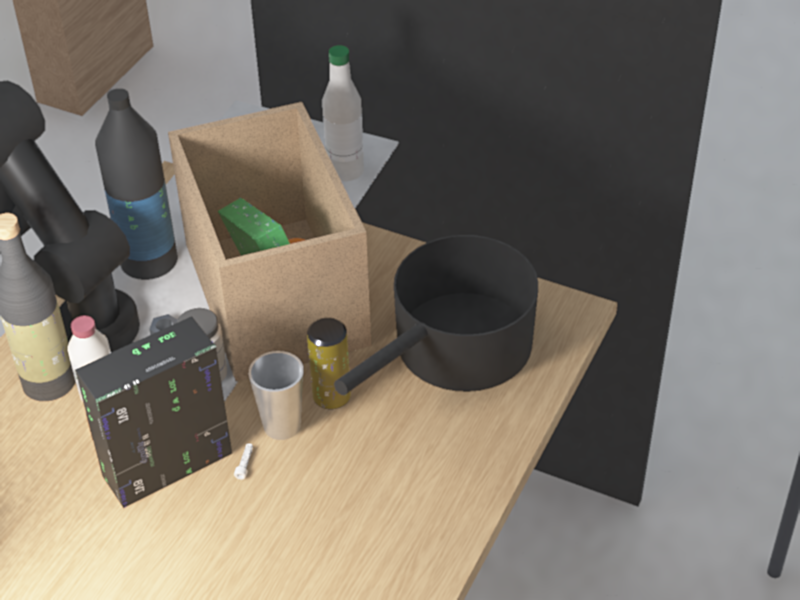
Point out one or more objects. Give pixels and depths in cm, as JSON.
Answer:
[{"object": "pot", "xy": [459, 303], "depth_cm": 215.2}, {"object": "box", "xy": [156, 410], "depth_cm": 182.4}]

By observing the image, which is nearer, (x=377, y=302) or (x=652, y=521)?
(x=377, y=302)

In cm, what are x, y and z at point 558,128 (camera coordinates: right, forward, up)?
(26.0, 241.2, 28.2)

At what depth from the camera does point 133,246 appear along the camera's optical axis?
2153 millimetres

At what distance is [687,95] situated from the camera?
2.25m

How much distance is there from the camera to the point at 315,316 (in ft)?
6.62

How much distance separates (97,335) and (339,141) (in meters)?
0.54

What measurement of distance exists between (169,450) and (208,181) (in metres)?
0.47

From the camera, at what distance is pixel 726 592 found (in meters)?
2.82

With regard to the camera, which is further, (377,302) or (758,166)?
(758,166)

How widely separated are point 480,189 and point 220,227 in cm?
54.6

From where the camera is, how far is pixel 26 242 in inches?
140.25

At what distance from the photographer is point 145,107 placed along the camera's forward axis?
12.909 ft

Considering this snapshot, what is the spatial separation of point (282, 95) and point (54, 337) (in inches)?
32.98

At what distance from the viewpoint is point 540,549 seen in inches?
114.14

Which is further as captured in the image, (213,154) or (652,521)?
(652,521)

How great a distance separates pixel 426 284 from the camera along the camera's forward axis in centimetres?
213.2

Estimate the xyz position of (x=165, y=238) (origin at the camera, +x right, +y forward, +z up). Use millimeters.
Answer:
(-346, 2167, 91)
